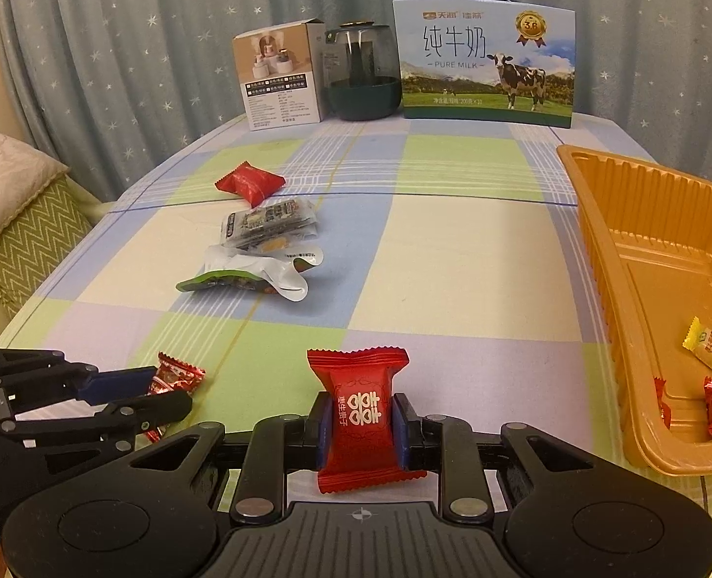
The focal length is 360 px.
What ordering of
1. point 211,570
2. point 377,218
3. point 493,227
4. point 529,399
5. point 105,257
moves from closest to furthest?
point 211,570 < point 529,399 < point 493,227 < point 377,218 < point 105,257

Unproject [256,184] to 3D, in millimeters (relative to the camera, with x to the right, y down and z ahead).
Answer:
(-105, -112, 369)

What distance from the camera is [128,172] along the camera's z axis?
1008mm

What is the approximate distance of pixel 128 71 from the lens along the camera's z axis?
79.0cm

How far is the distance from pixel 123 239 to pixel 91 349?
0.184 metres

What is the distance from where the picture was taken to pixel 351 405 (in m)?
0.132

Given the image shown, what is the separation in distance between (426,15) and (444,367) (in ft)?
1.656

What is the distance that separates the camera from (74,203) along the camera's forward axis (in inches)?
34.95

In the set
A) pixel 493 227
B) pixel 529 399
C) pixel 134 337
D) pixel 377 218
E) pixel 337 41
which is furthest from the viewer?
pixel 337 41

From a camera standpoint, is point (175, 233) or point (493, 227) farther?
point (175, 233)

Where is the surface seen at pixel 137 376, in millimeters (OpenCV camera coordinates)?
(-127, 49, 181)

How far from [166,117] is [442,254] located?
947mm

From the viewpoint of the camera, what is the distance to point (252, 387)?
200mm

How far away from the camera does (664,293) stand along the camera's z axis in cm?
20.6

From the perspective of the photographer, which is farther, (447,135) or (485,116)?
(485,116)

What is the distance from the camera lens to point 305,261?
0.801ft

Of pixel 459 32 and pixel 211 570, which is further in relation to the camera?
pixel 459 32

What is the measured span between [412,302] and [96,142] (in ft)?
4.211

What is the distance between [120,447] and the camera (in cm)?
11.7

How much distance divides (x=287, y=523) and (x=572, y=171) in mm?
268

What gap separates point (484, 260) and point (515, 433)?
19.5cm

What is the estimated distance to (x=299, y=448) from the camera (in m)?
0.087

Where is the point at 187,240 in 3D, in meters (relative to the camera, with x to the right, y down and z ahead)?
(-0.170, -0.051, 0.340)
